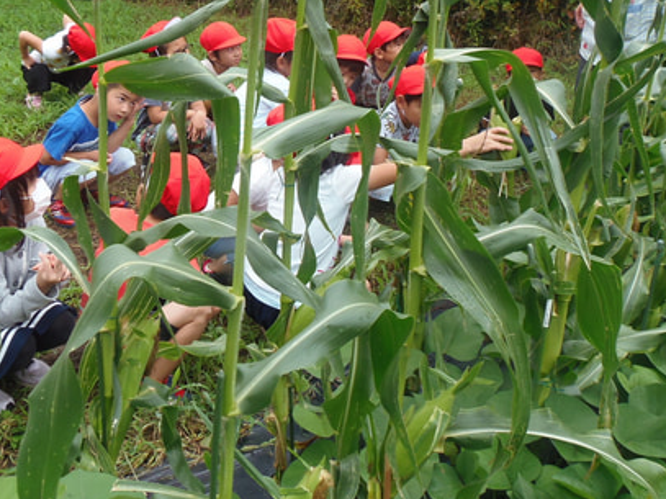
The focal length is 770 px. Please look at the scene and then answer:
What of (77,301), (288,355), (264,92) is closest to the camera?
(288,355)

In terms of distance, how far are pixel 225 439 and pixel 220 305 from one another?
0.21m

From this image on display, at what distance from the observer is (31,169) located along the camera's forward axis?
94.5 inches

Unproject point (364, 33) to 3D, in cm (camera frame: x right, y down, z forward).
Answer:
(28, -199, 698)

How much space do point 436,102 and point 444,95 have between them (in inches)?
1.0

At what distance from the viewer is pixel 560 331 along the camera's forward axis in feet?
5.88

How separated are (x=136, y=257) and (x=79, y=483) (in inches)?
14.1

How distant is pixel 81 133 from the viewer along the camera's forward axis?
333 cm

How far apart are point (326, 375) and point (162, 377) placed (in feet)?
3.04

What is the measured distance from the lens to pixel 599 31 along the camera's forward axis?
161 cm

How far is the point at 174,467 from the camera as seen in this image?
126 centimetres

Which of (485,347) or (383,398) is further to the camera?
(485,347)

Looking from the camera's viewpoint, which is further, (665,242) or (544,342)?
(665,242)

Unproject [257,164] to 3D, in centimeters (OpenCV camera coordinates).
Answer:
(-28, -31, 277)

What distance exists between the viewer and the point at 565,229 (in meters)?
1.62

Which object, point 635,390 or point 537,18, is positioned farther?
point 537,18

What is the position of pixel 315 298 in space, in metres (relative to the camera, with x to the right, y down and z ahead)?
(-0.03, 0.07, 1.19)

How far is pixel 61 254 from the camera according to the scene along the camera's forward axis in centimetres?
125

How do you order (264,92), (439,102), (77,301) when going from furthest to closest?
(77,301) > (439,102) > (264,92)

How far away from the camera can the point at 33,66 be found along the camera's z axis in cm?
439

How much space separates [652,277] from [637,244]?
0.15 meters

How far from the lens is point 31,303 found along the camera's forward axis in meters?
2.35

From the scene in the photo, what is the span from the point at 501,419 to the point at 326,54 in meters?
0.81
